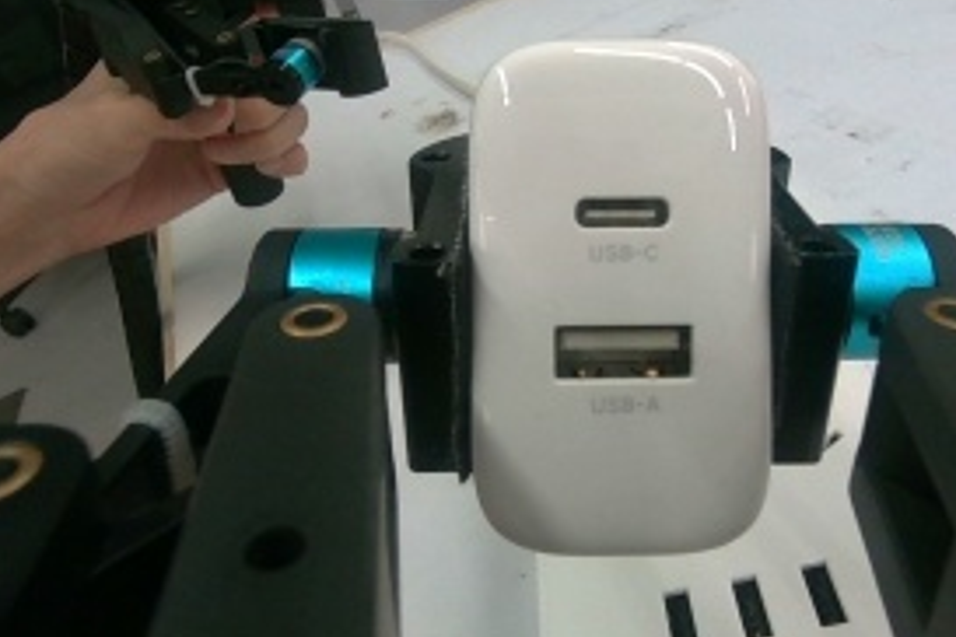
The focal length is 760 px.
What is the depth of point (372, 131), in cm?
46.7
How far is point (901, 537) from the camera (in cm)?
7.4
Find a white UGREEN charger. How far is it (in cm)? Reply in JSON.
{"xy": [618, 127], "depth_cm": 8.9}
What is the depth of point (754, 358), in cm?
8.8
